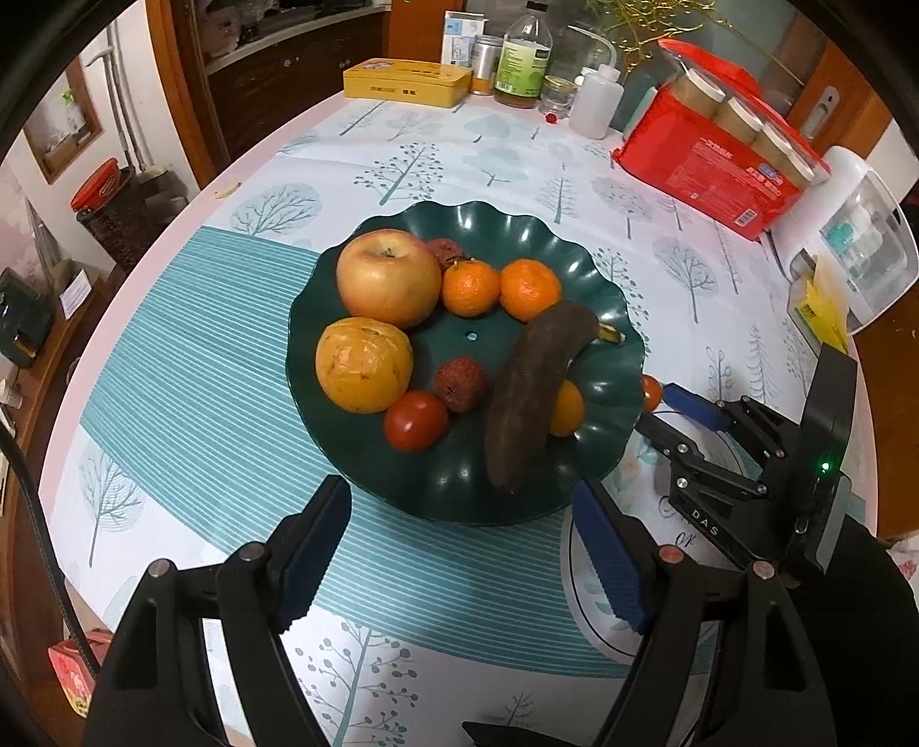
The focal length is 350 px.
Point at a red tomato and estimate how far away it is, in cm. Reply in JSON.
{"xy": [416, 421], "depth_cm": 18.7}
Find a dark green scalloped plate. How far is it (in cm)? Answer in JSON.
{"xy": [441, 483], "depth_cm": 19.1}
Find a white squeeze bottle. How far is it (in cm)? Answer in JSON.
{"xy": [595, 104], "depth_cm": 36.1}
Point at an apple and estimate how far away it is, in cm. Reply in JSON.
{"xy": [387, 276], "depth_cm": 18.4}
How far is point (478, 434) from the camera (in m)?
0.21
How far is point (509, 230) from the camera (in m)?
0.27
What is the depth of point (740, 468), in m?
0.24
